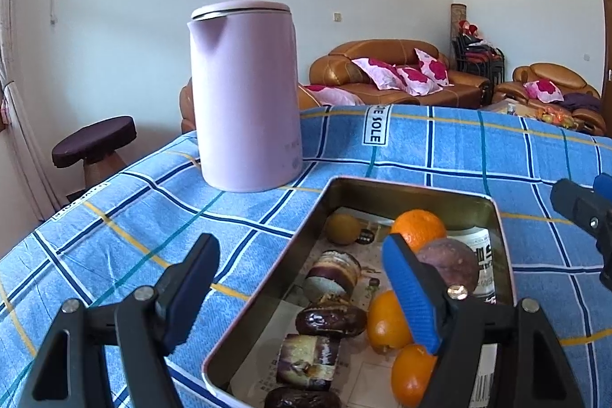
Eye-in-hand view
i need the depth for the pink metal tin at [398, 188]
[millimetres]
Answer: about 226 millimetres
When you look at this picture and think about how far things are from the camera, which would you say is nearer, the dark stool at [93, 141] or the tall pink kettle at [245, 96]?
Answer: the tall pink kettle
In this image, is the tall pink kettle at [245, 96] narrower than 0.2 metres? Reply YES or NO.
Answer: YES
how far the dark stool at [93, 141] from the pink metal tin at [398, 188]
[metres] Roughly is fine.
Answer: about 1.58 metres
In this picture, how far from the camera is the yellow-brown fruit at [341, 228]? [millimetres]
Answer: about 220 millimetres
